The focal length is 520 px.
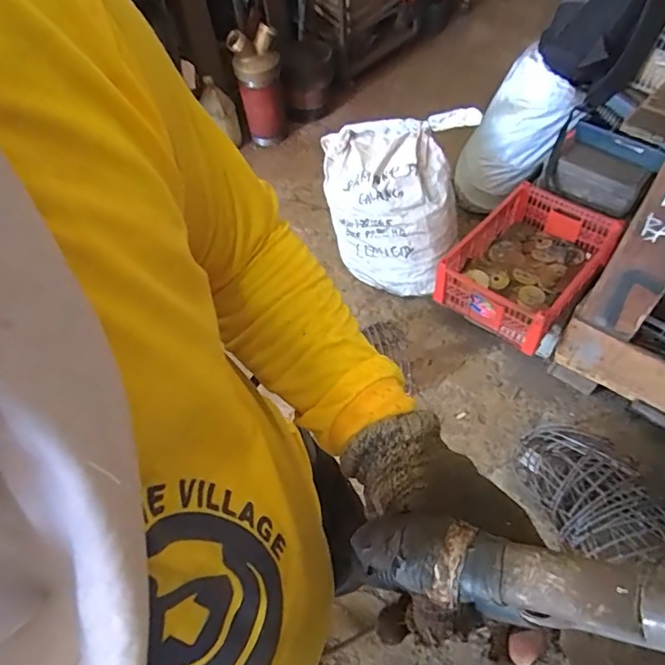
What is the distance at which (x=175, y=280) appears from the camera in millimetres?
223

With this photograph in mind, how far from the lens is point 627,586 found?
20.0 centimetres

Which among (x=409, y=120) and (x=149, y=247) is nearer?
(x=149, y=247)

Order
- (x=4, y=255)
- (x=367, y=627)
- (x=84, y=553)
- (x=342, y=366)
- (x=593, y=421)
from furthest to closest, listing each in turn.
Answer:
(x=593, y=421)
(x=367, y=627)
(x=342, y=366)
(x=84, y=553)
(x=4, y=255)

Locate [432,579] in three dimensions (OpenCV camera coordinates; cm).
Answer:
(4.4, 10.9, 22.8)

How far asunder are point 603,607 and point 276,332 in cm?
24.6

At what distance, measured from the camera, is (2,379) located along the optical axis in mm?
143

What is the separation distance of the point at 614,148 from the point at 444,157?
47.4 centimetres

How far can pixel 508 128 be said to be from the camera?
60.90 inches

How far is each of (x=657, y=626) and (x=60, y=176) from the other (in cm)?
27.8

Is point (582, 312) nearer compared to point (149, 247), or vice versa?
point (149, 247)

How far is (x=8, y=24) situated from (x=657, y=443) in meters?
1.531

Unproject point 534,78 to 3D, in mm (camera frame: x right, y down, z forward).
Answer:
(565, -710, 1444)

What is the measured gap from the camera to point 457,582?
22.1 centimetres

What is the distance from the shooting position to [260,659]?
28.2cm

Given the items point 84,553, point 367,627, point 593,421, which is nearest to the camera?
point 84,553

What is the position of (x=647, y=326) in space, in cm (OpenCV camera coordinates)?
(77.7, -1.6, 127.4)

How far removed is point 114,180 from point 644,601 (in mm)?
259

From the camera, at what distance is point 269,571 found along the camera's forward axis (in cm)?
29.2

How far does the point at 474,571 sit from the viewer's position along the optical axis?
8.61 inches

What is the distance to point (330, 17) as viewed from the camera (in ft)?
7.016

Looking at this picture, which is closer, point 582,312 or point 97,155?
point 97,155

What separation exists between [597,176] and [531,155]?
0.210 meters
